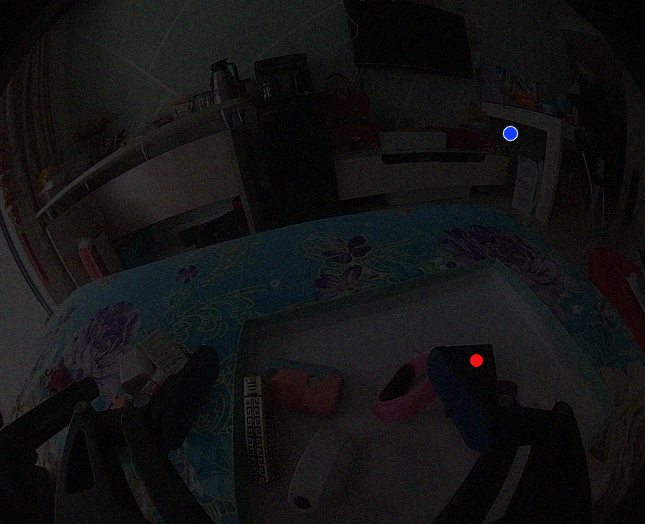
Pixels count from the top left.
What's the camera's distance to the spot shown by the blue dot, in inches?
Looks like 54.3 inches.
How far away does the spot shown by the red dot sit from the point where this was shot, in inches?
Roughly 6.0 inches.
